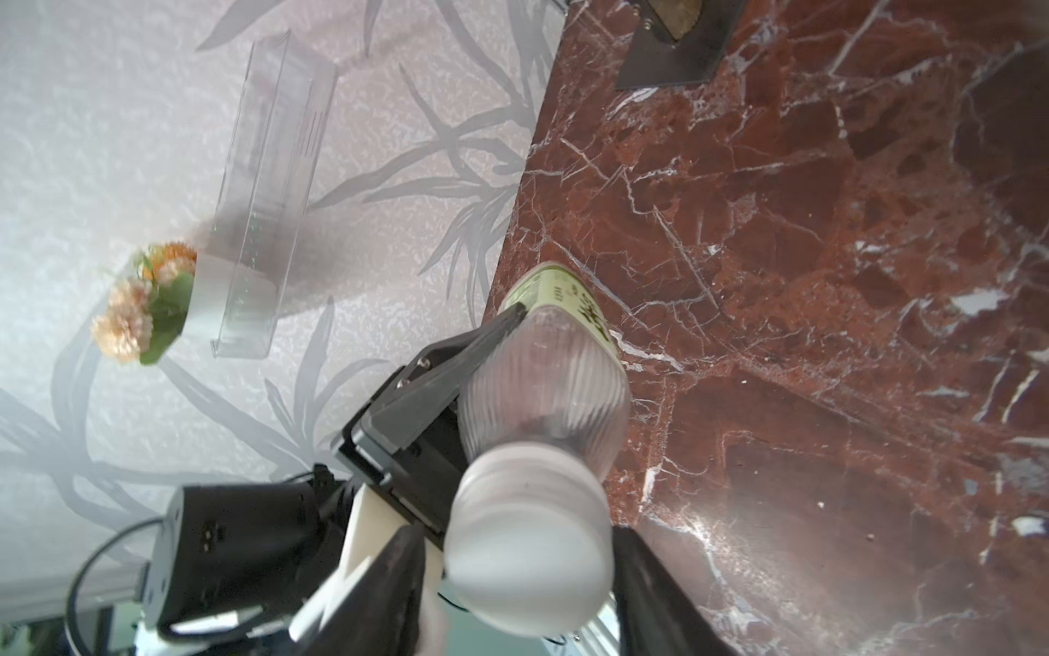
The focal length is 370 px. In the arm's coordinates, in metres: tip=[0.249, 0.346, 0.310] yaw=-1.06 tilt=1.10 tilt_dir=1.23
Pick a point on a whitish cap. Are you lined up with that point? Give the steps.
Whitish cap: at (527, 563)
Spot straight below the gripper: (514, 541)
Gap right in the image ~ 0.016 m
Gap up in the image ~ -0.001 m
Image right, in the arm's axes = (cos(yaw), sin(yaw)) = (cos(-1.06), sin(-1.06)) = (0.489, -0.872)
Image up, in the arm's axes = (-sin(yaw), cos(yaw)) = (0.872, 0.489)
Move = gap right * image right + gap up * image up = 0.016 * (0.489, -0.872) + (-0.001) * (0.872, 0.489) = (0.007, -0.014) m
Target = tip + move = (0.249, 0.346) + (0.007, -0.014) = (0.256, 0.332) m
Distance to move = sqrt(0.007**2 + (-0.014)**2) = 0.016 m
Lined up (within 0.02 m)? 0.016 < 0.02, so yes
